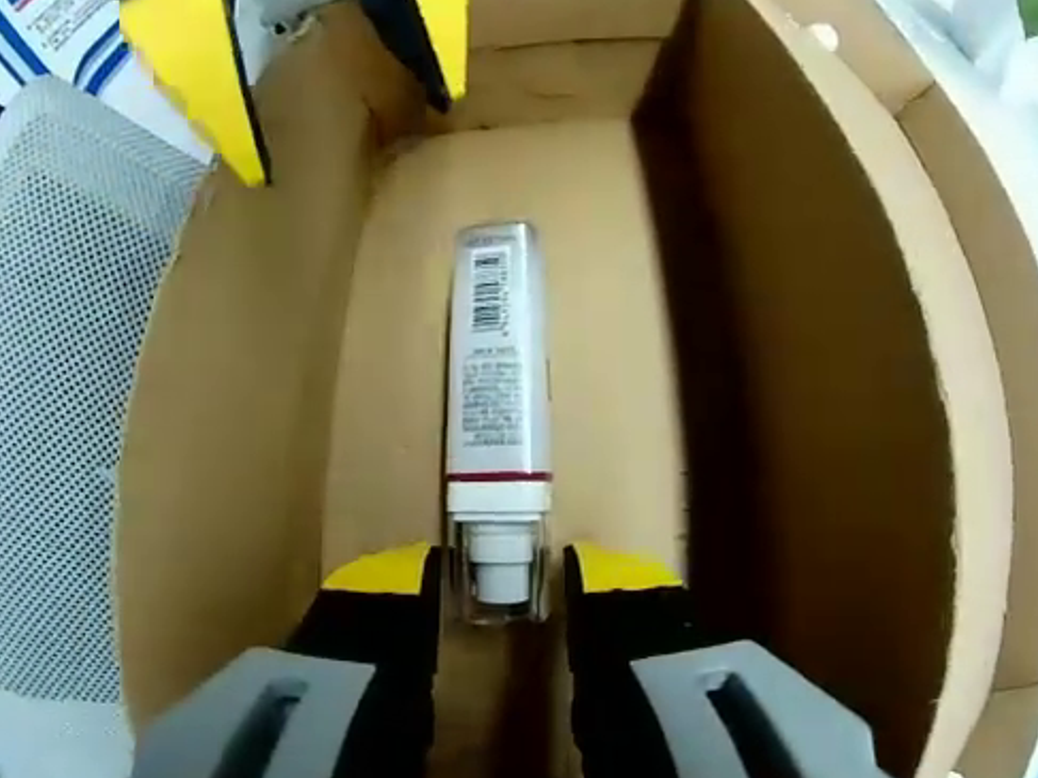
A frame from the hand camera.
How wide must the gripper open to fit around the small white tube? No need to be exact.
Roughly 3 cm
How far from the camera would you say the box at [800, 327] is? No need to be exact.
Roughly 9 cm
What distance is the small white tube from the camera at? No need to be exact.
Roughly 13 cm
